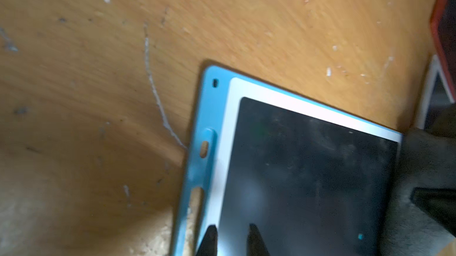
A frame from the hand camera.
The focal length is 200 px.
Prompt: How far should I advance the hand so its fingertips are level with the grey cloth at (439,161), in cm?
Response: about 9.3 cm

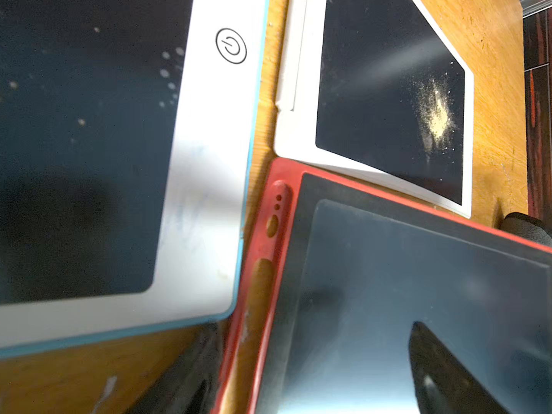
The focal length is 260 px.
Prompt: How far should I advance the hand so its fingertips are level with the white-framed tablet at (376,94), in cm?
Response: about 11.3 cm

